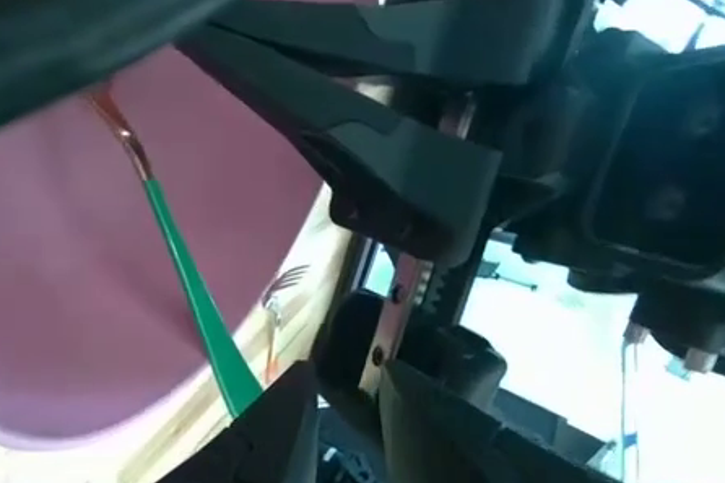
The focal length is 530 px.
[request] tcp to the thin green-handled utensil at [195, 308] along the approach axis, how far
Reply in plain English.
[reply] Along the gripper's pointing direction, the thin green-handled utensil at [195, 308] lies ahead of the fingertips by 52 mm.
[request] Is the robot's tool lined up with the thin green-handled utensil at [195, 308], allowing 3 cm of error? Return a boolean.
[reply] False
